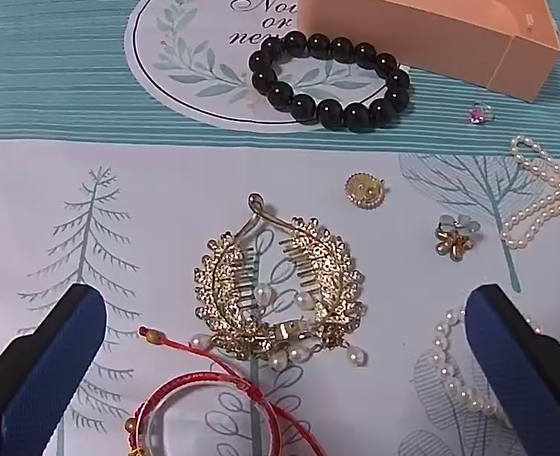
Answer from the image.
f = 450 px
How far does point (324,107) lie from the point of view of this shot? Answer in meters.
Depth: 0.263 meters.

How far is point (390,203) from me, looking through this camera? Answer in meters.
Maybe 0.249 meters.

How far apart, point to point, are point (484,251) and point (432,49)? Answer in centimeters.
Looks like 14.4 centimeters.

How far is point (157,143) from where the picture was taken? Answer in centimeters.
The depth is 26.1 centimeters.

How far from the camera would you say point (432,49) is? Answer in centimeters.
Around 28.4 centimeters.

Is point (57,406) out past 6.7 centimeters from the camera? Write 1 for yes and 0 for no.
1

